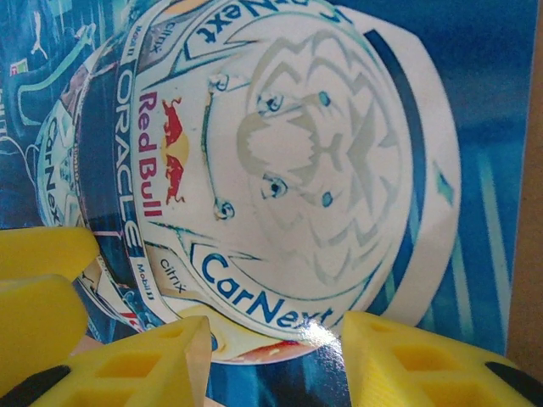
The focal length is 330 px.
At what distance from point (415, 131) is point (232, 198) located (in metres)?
0.061

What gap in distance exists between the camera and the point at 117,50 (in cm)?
14.2

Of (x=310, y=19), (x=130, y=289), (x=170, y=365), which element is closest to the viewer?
(x=170, y=365)

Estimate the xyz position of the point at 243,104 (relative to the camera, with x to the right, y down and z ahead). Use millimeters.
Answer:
(-10, -33, 109)

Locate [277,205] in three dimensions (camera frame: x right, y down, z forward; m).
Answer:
(0.002, 0.001, 0.104)

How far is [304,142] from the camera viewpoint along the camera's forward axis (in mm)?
98

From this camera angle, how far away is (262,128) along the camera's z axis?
0.105 meters

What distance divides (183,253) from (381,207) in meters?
0.078

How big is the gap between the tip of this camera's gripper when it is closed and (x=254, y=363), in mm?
29

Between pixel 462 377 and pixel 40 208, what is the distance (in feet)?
0.713

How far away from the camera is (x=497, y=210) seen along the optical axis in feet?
0.243

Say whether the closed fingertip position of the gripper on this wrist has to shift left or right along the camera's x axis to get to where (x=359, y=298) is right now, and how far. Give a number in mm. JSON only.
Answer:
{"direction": "right", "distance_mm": 23}

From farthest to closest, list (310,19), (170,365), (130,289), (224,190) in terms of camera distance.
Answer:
(130,289) > (224,190) > (310,19) > (170,365)

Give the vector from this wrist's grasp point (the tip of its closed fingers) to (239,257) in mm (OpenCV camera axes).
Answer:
(-12, -17, 21)

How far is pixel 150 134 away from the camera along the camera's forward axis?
135mm

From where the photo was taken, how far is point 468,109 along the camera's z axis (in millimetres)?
74

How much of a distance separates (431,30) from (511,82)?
0.83 inches

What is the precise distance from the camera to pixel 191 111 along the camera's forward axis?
12.2 centimetres

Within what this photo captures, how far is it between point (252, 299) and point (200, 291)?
25 mm

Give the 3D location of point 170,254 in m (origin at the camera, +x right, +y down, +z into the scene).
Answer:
(-0.041, 0.021, 0.133)

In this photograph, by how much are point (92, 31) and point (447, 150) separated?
15.8cm

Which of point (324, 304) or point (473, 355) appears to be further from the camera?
point (324, 304)

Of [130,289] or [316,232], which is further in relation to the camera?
[130,289]

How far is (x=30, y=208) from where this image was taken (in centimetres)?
19.8

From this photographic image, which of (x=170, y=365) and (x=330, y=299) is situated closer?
(x=170, y=365)

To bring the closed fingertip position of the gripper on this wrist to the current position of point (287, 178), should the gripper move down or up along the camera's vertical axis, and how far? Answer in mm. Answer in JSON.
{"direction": "up", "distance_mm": 43}

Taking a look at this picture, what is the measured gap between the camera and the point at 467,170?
7.6 cm
